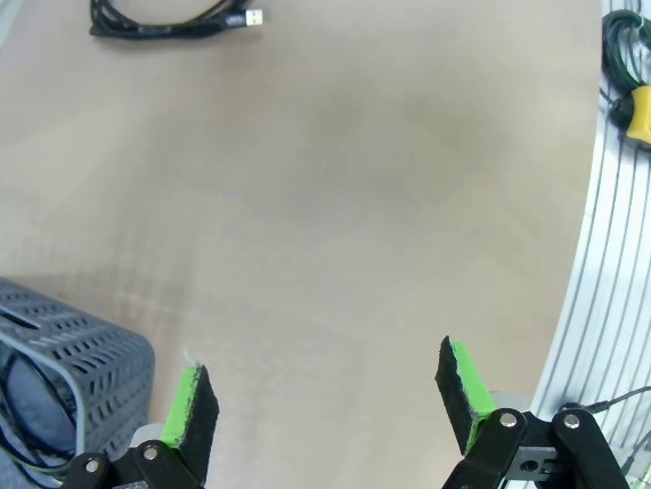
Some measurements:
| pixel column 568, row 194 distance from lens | 30.3 cm. |
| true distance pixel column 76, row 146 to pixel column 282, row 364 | 25.5 cm. |
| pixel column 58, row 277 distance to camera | 30.6 cm. |
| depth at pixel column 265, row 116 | 30.7 cm. |
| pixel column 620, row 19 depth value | 41.4 cm. |
